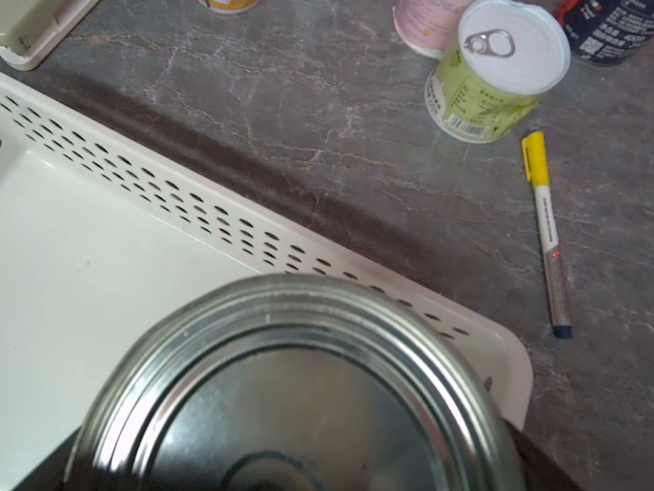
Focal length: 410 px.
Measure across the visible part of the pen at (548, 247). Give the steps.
Real size ≈ 13.9 cm
Endpoints: (531, 134), (562, 338)
Apparent size = √((562 - 531)² + (338 - 134)²) = 206 px
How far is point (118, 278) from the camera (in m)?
0.265
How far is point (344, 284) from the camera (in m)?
0.084
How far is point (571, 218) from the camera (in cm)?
30.0
